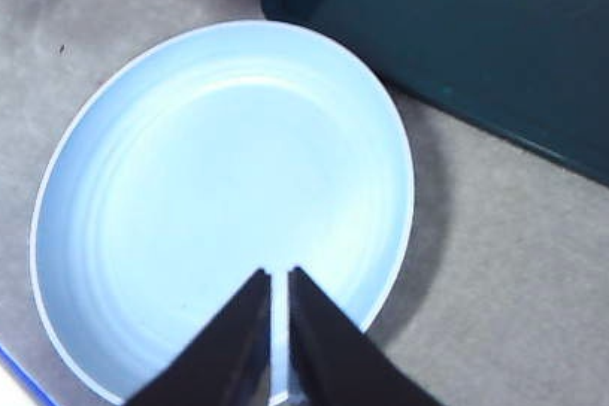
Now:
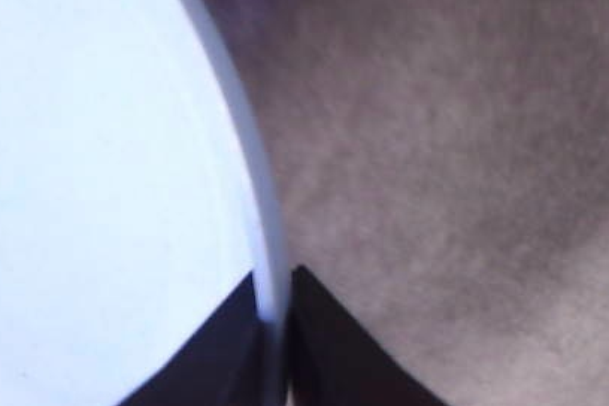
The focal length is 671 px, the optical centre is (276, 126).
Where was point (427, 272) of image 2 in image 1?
[398, 354]
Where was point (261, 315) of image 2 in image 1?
on the gripper
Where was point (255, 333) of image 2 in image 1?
on the gripper
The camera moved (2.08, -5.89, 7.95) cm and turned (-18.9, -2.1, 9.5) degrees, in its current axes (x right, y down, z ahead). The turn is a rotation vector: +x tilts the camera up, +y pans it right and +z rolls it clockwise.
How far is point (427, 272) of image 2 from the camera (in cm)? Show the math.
In image 1: (398, 354)
Lens distortion: small
With the camera's turn undone = (398, 354) rotated by (18.9, 2.1, -9.5) degrees = (434, 102)
Parallax in y = 102 − 272 = -170 px
Pixels from centre = 102 − 126 = -24 px
Depth = (focal length × move down − pixels from centre × move ahead) / parallax = (671 × (-5.89) − (-24) × 7.95) / (-170) = (-3952.19 − (-190.8)) / (-170) = -3761.39 / (-170) = 22.1 cm
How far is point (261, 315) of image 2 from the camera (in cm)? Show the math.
In image 1: it moves with the camera, so can't triangulate
Depth by eye ≈ 10.0 cm
